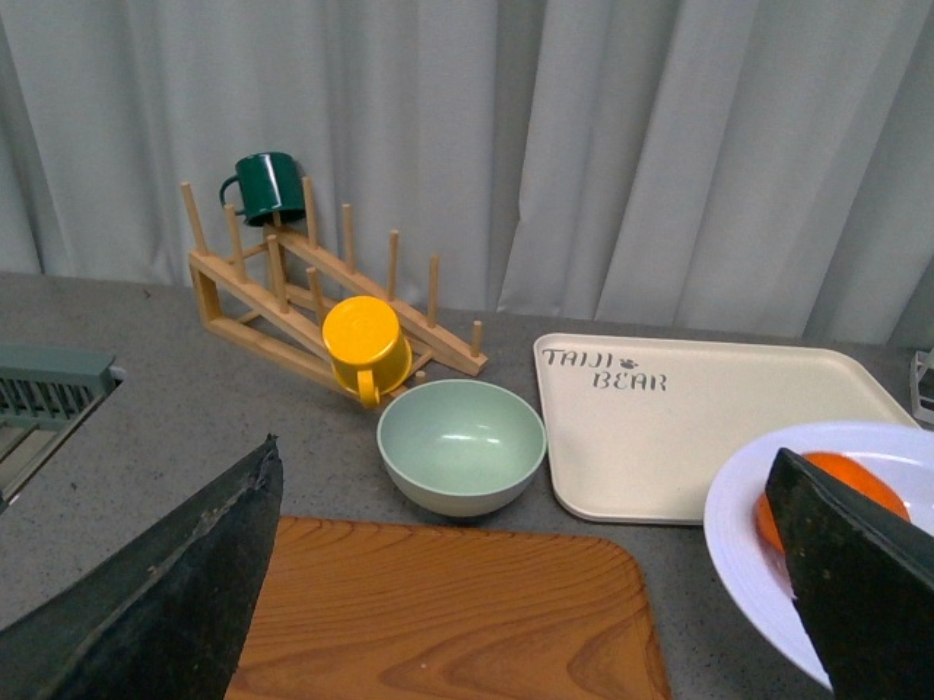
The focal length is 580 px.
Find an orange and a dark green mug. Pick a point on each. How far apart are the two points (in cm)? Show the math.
Orange: pixel (848, 470), depth ≈ 40.7 cm
Dark green mug: pixel (267, 175), depth ≈ 65.0 cm
Gap in the image plane ≈ 56.8 cm
Depth gap = 65.0 - 40.7 = 24.3 cm
Distance = √(gap in the image plane² + depth gap²) = √(56.8² + 24.3²) = 61.8 cm
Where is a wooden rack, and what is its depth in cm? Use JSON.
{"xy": [280, 302], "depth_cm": 58.9}
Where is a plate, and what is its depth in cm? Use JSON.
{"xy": [896, 452], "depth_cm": 44.6}
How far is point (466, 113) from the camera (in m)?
0.61
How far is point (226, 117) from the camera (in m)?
0.65
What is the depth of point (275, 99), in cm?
64.0
